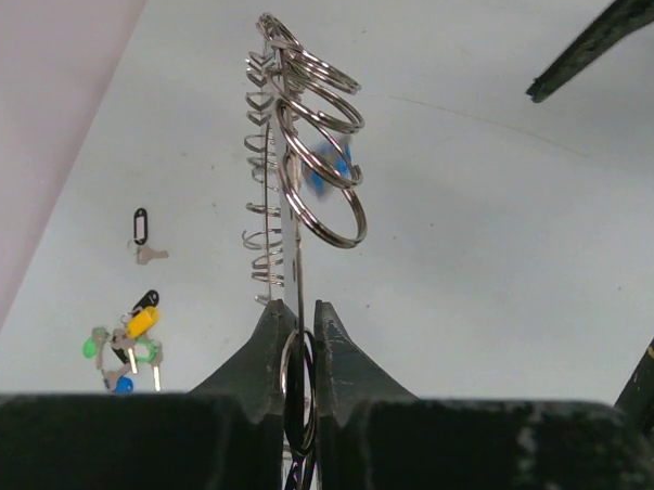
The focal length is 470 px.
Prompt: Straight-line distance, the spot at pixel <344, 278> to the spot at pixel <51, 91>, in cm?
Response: 47.3 cm

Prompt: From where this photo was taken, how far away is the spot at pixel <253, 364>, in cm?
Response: 8.9 cm

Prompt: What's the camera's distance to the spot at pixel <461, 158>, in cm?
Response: 42.6 cm

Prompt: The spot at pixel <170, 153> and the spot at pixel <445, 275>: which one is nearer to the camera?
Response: The spot at pixel <445, 275>

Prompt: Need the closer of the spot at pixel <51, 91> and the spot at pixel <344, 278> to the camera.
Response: The spot at pixel <344, 278>

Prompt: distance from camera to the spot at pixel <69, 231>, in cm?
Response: 64.3 cm

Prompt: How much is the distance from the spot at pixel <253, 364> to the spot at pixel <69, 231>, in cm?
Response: 65.6 cm

